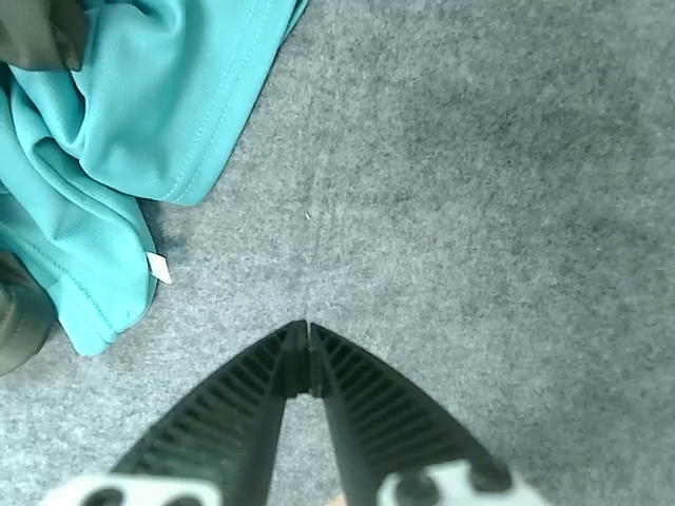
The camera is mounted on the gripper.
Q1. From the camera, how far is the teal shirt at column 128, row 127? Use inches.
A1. Around 7.3 inches.

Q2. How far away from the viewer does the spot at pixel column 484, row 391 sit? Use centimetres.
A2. The depth is 23.9 centimetres.

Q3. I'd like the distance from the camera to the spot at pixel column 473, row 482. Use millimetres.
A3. That's 75 millimetres.

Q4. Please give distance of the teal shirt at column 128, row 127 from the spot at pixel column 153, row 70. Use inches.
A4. Estimated: 0.9 inches.

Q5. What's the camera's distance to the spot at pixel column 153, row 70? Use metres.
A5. 0.182 metres, roughly.

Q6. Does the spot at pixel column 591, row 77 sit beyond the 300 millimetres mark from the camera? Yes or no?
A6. No.

